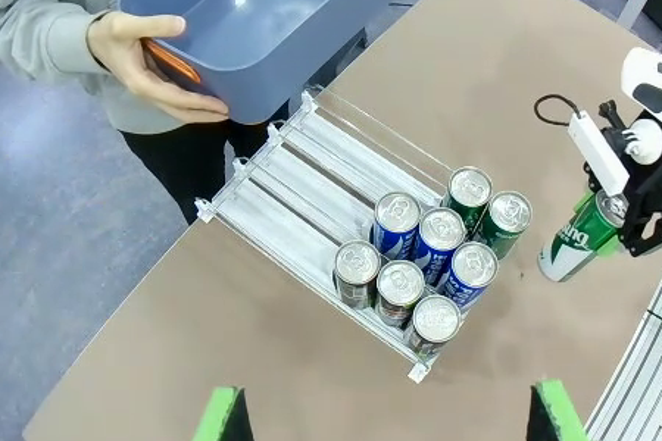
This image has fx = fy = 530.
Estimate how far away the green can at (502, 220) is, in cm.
60.8
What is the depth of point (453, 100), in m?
0.815
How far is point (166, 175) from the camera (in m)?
0.978
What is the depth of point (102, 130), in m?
1.765
